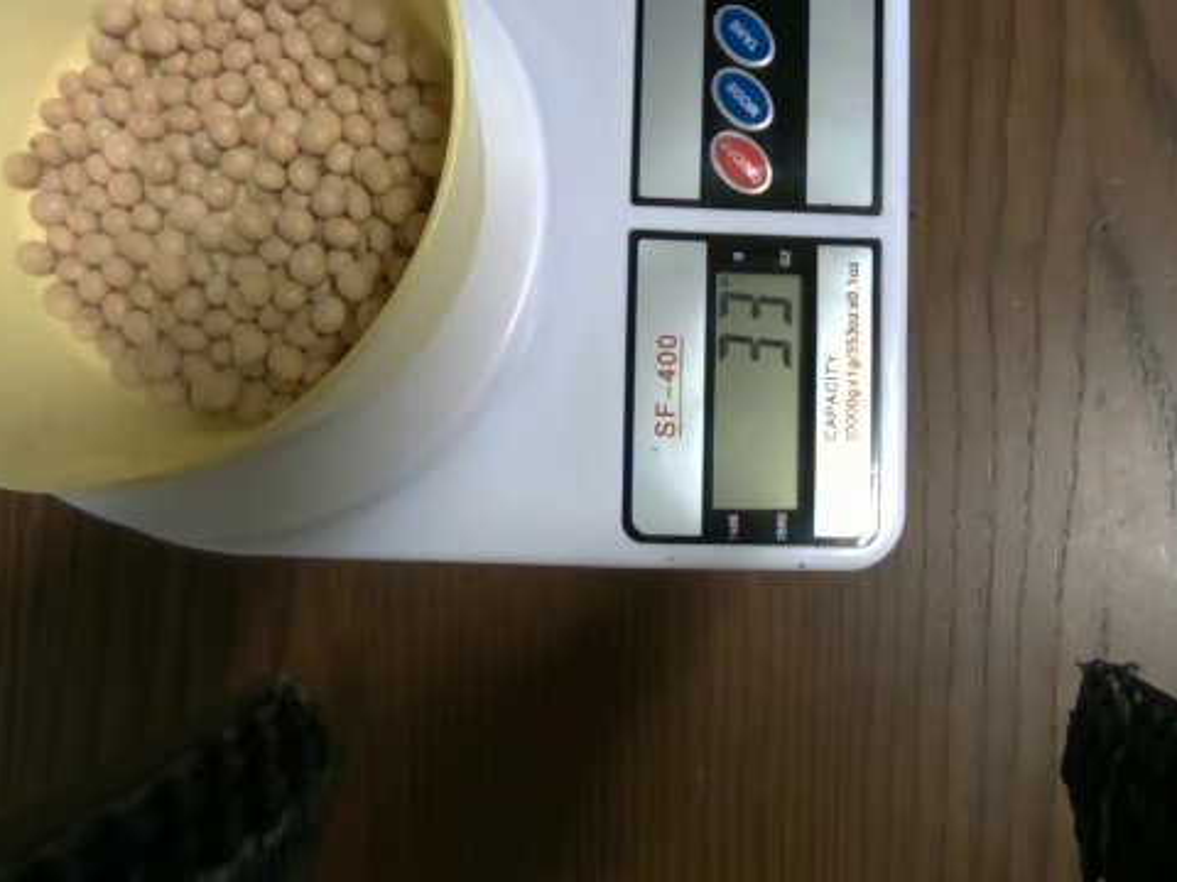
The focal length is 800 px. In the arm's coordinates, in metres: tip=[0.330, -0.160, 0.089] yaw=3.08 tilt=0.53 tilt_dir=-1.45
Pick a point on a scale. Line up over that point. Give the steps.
Scale: at (641, 415)
Spot straight below the gripper: (735, 610)
Offset right in the image ≈ -0.020 m
Offset up in the image ≈ 0.044 m
Image right, in the arm's axes = (cos(yaw), sin(yaw)) = (cos(3.08), sin(3.08)) = (-0.998, 0.062)
Image up, in the arm's axes = (-sin(yaw), cos(yaw)) = (-0.062, -0.998)
Move = offset right × image right + offset up × image up = -0.020 × (-0.998, 0.062) + 0.044 × (-0.062, -0.998) = (0.017, -0.045) m
New position = tip + move = (0.330, -0.160) + (0.017, -0.045) = (0.347, -0.205) m
Distance to move = √(0.017² + (-0.045)²) = 0.048 m
Lined up before the move (within 0.02 m)? 0.048 ≥ 0.02, so no
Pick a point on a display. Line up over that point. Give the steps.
Display: at (756, 297)
Spot straight below the gripper: (735, 610)
Offset right in the image ≈ 0.006 m
Offset up in the image ≈ 0.070 m
Image right, in the arm's axes = (cos(yaw), sin(yaw)) = (cos(3.08), sin(3.08)) = (-0.998, 0.062)
Image up, in the arm's axes = (-sin(yaw), cos(yaw)) = (-0.062, -0.998)
Move = offset right × image right + offset up × image up = 0.006 × (-0.998, 0.062) + 0.070 × (-0.062, -0.998) = (-0.010, -0.069) m
New position = tip + move = (0.330, -0.160) + (-0.010, -0.069) = (0.320, -0.229) m
Distance to move = √((-0.010)² + (-0.069)²) = 0.070 m
Lined up before the move (within 0.02 m)? 0.070 ≥ 0.02, so no
